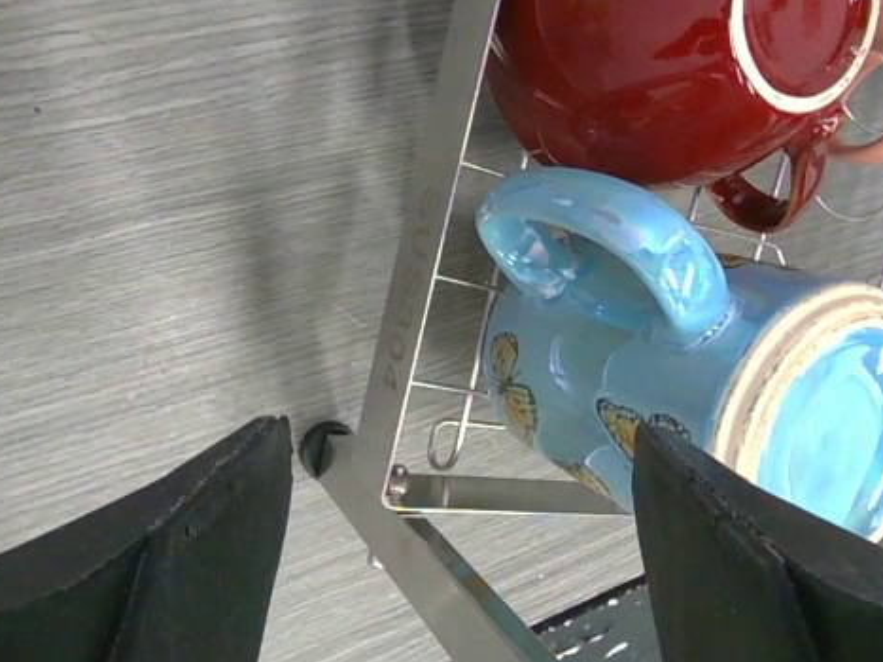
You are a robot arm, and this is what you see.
Would moving the gripper left take it away from the light blue mug near (753, 356)?
Answer:
yes
Should the dark red mug near (687, 21) go left or right if it is to be horizontally centred in this photo?
Answer:
left
Does a forward move of 0.071 metres leave the gripper's fingertips short of the dark red mug near (687, 21)?
Answer:
yes
Assuming the light blue mug near (753, 356) stays put, should the dark red mug near (687, 21) be carried down or up in the picture to reach it?
Answer:
down
